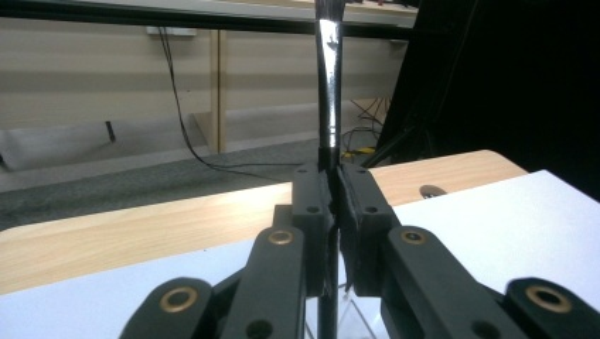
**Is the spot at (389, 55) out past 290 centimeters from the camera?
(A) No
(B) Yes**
(A) No

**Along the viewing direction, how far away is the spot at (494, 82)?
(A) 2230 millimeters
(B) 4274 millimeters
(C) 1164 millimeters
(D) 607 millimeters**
(C) 1164 millimeters

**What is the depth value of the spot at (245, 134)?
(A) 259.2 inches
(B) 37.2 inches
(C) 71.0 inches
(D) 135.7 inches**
(C) 71.0 inches

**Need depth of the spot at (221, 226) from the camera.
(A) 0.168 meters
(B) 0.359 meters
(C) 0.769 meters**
(B) 0.359 meters

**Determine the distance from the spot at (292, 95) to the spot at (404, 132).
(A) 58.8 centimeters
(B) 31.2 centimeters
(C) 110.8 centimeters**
(A) 58.8 centimeters

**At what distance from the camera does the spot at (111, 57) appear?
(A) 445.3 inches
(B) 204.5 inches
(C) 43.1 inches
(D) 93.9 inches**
(C) 43.1 inches

